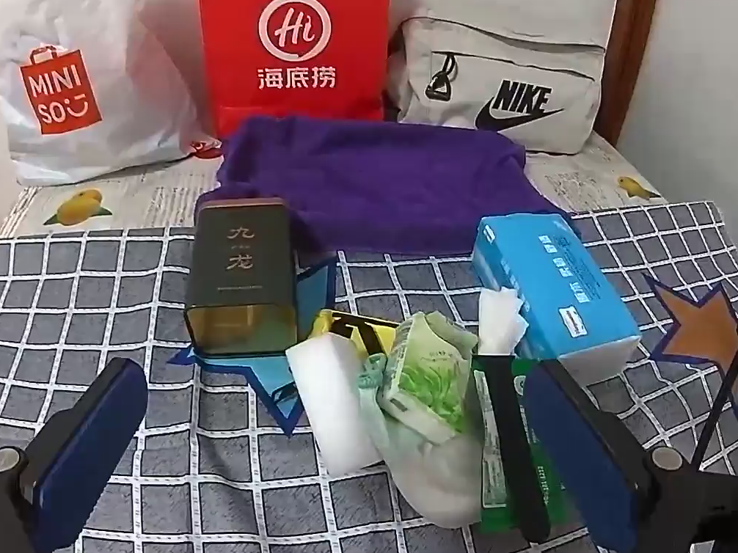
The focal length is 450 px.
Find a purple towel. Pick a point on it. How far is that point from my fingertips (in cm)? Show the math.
Where the fingertips would meet: at (335, 351), depth ≈ 13.1 cm
Purple towel: at (358, 185), depth ≈ 50.3 cm
Forward = object depth − fingertip depth = 50.3 − 13.1 = 37.2 cm
Right of the fingertips ≈ 2.5 cm
Down from the fingertips ≈ -8.8 cm
Total distance = √(forward² + right² + down²) = √(37.2² + 2.5² + (-8.8)²) = 38.3 cm
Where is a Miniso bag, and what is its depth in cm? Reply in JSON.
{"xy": [93, 100], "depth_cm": 42.2}
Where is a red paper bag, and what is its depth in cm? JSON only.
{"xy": [293, 6], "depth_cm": 47.5}
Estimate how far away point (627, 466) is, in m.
0.06
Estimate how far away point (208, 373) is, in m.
0.32
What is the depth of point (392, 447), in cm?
22.5
